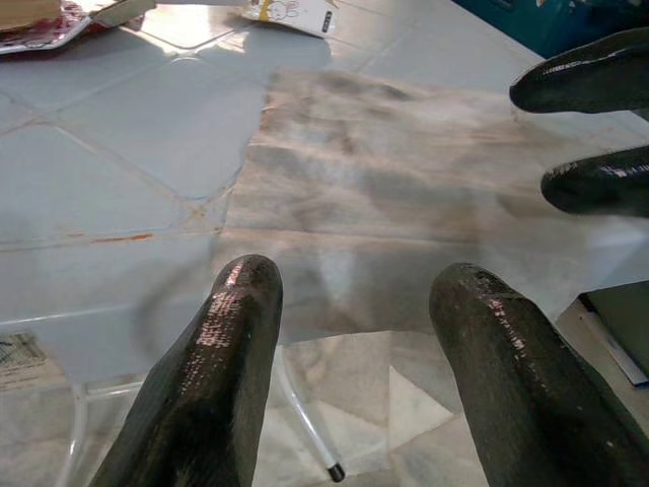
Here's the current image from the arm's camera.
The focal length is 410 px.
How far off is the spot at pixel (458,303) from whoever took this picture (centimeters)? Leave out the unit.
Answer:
8.6
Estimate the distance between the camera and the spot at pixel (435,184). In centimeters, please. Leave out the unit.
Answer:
19.6
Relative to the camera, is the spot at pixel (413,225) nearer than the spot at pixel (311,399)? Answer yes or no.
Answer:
yes
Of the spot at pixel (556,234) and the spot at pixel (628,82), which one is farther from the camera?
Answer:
spot at pixel (556,234)
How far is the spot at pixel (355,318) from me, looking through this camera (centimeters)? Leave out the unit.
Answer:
15.3
